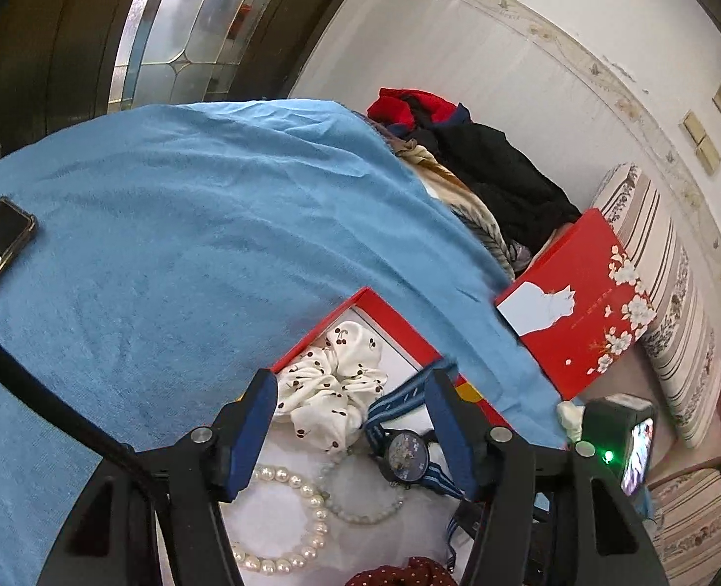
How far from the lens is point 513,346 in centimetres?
39.0

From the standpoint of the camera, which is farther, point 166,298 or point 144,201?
point 144,201

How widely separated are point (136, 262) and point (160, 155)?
0.14m

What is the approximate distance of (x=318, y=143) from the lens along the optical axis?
15.47 inches

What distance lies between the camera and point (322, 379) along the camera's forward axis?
0.17 meters

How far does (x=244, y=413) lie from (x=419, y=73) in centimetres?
88.5

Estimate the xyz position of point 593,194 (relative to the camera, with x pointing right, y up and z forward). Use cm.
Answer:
(57.8, 24.6, 55.6)

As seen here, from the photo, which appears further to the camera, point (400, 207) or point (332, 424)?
point (400, 207)

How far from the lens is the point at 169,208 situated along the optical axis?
8.09 inches

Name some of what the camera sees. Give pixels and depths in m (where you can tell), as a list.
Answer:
- pearl bracelet [301,523]
- paler bead bracelet [379,513]
- blue cloth [182,222]: 0.207 m
- cherry scrunchie [334,385]: 0.166 m
- watch [406,454]: 0.173 m
- box lid [581,302]: 0.367 m

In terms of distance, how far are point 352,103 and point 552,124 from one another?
0.57m

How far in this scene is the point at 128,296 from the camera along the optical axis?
0.499 feet

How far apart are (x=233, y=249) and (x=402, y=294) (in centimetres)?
17.1

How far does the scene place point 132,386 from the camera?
127mm

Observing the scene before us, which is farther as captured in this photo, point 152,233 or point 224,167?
point 224,167

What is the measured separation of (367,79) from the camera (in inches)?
28.99

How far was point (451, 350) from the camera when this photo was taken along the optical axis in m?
0.30

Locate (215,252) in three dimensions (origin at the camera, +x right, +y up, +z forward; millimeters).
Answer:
(-111, 32, 212)
